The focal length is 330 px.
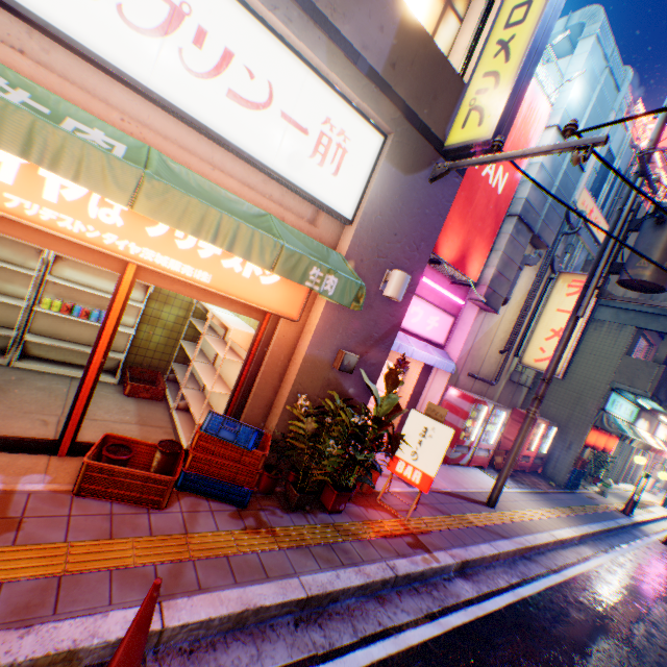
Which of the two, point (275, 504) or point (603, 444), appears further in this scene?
point (603, 444)

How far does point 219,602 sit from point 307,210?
4637 millimetres

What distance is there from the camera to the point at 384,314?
547 cm

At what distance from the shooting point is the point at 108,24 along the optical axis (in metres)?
2.97

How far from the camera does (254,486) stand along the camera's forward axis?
4336mm

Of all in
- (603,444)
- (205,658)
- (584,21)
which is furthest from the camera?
(603,444)

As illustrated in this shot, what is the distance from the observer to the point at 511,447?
766cm

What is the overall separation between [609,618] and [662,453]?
16974 millimetres

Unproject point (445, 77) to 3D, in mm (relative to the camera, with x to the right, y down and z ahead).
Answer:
(1644, -3755, 4895)

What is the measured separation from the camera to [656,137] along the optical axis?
7207 mm

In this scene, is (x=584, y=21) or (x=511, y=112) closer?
(x=511, y=112)

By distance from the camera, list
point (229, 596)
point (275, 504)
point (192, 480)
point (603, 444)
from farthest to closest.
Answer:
point (603, 444) → point (275, 504) → point (192, 480) → point (229, 596)

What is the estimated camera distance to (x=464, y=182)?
7.86m

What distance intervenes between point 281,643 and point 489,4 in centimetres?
860

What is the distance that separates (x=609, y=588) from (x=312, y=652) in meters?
6.99

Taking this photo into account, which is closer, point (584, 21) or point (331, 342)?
point (331, 342)

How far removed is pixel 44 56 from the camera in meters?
3.10

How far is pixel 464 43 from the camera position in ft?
17.8

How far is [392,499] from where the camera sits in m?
6.09

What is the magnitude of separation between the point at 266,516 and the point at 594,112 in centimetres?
1315

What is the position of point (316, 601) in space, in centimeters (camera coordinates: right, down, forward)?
(-18, 278, 346)

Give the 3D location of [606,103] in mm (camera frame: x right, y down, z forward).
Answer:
(7974, -6724, 9758)

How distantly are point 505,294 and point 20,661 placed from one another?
11.3 metres
